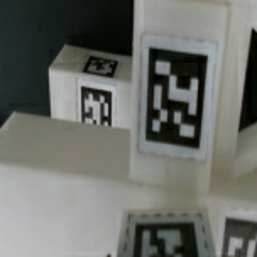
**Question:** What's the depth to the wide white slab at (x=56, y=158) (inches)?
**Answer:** ~4.1 inches

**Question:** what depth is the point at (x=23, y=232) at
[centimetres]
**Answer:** ~10.6 centimetres

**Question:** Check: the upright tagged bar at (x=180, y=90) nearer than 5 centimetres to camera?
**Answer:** no

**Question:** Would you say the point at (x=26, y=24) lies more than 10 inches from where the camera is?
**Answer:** no

